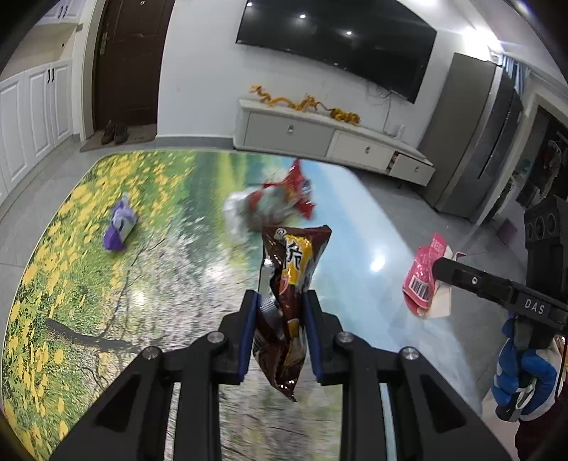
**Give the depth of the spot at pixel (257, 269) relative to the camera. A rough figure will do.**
23 centimetres

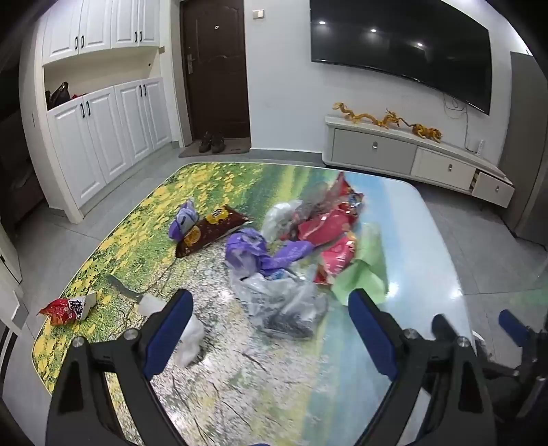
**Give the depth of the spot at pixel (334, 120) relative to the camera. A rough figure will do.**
119 centimetres

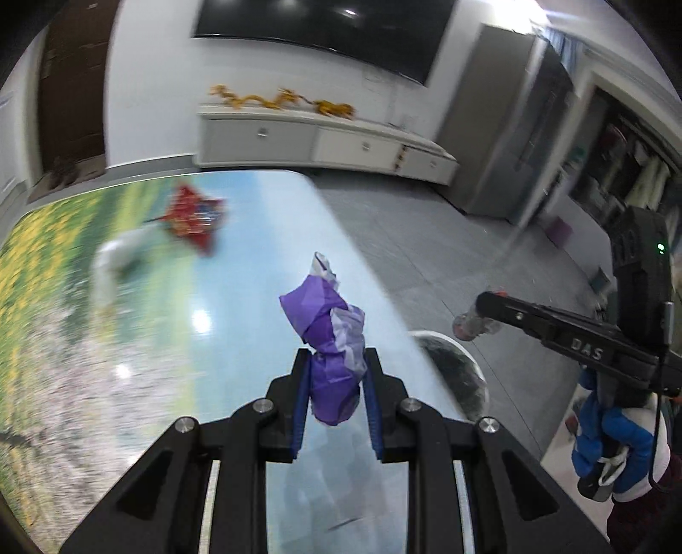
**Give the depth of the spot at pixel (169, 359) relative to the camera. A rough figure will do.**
17 centimetres

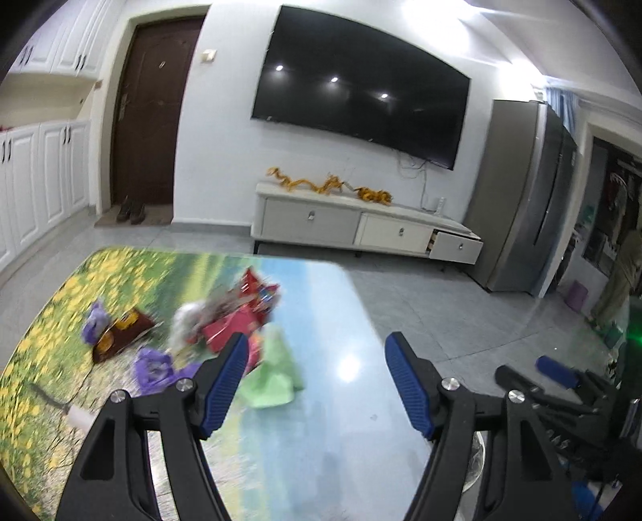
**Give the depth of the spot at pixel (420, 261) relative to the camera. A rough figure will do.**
198 centimetres

